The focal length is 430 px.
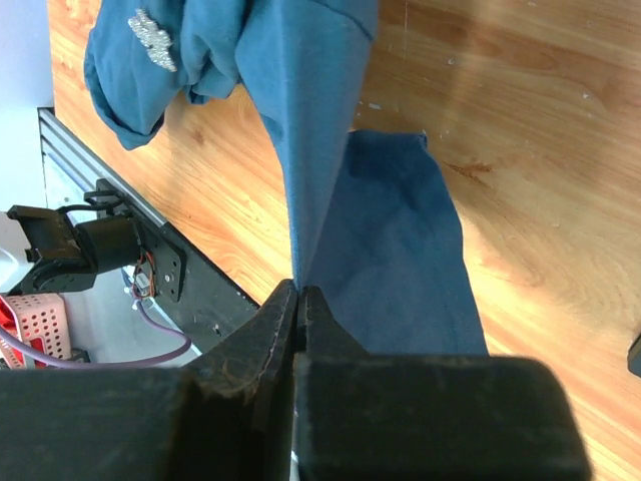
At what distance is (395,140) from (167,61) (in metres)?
0.169

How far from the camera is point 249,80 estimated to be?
0.241 m

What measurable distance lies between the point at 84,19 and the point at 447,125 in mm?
466

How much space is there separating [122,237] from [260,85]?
328 mm

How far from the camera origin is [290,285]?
136 millimetres

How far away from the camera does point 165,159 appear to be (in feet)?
1.481

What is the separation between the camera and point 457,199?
24.9 cm

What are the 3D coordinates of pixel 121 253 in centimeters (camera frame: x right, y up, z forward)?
(-22.8, -1.4, 49.1)

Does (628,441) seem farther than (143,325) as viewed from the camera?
No

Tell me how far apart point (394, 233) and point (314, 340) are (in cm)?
12.6

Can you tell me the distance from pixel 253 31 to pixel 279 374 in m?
0.207

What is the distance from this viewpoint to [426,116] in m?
0.249

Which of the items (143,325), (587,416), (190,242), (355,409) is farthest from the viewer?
(143,325)

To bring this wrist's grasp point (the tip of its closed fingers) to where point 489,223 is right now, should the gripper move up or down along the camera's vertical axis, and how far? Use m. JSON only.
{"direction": "up", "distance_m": 0.026}

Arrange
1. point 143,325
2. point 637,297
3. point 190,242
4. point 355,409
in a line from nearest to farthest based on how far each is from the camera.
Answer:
1. point 355,409
2. point 637,297
3. point 190,242
4. point 143,325

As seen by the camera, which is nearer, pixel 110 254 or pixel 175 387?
pixel 175 387

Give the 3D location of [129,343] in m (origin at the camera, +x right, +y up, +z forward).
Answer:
(-0.291, -0.156, 0.652)

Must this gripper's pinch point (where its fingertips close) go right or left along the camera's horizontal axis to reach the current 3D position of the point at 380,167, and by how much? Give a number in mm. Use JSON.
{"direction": "right", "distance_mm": 39}

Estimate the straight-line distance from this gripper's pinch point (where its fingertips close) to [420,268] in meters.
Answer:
0.075

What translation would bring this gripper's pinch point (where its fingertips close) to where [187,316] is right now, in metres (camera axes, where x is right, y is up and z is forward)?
(-0.147, -0.070, 0.348)

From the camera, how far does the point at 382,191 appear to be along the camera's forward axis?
22.5 centimetres

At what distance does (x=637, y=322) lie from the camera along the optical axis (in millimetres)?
205

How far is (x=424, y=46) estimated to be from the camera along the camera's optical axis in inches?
9.40

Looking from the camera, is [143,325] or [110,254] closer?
[110,254]

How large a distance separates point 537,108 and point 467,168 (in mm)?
46

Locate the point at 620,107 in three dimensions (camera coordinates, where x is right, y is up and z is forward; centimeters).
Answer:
(13.2, 5.9, 18.8)

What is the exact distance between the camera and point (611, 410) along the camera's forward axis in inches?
8.80
